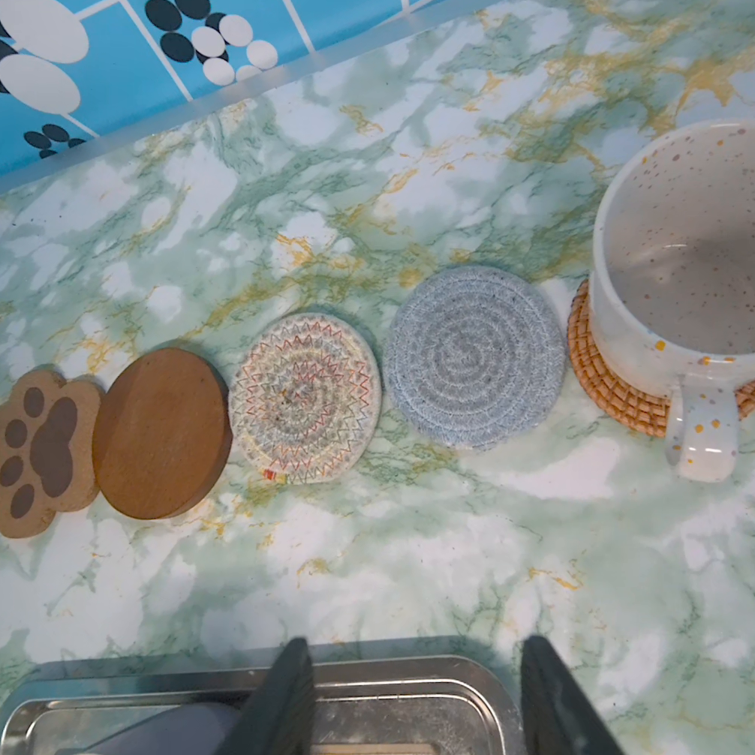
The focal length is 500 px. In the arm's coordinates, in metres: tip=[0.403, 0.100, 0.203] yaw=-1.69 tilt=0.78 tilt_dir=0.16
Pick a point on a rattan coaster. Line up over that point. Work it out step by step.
Rattan coaster: pixel (602, 384)
Where the gripper would land: (496, 582)
Offset right in the picture ≈ 0.062 m
Offset up in the picture ≈ 0.096 m
Picture right, in the arm's axes = (cos(yaw), sin(yaw)) = (cos(-1.69), sin(-1.69)) = (-0.119, -0.993)
Picture up, in the arm's axes = (-sin(yaw), cos(yaw)) = (0.993, -0.119)
Move = offset right · picture right + offset up · picture up = 0.062 · (-0.119, -0.993) + 0.096 · (0.993, -0.119) = (0.088, -0.073) m
New position = tip + move = (0.403, 0.100) + (0.088, -0.073) = (0.491, 0.027) m
Distance to move = √(0.088² + (-0.073)²) = 0.114 m
Lined up already (within 0.02 m)? 0.114 ≥ 0.02, so no
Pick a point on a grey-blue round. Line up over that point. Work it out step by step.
Grey-blue round: pixel (476, 356)
Where the gripper would land: (496, 582)
Offset right in the picture ≈ -0.005 m
Offset up in the picture ≈ 0.116 m
Picture right, in the arm's axes = (cos(yaw), sin(yaw)) = (cos(-1.69), sin(-1.69)) = (-0.119, -0.993)
Picture up, in the arm's axes = (-sin(yaw), cos(yaw)) = (0.993, -0.119)
Move = offset right · picture right + offset up · picture up = -0.005 · (-0.119, -0.993) + 0.116 · (0.993, -0.119) = (0.116, -0.009) m
New position = tip + move = (0.403, 0.100) + (0.116, -0.009) = (0.519, 0.091) m
Distance to move = √(0.116² + (-0.009)²) = 0.116 m
Lined up already (within 0.02 m)? 0.116 ≥ 0.02, so no
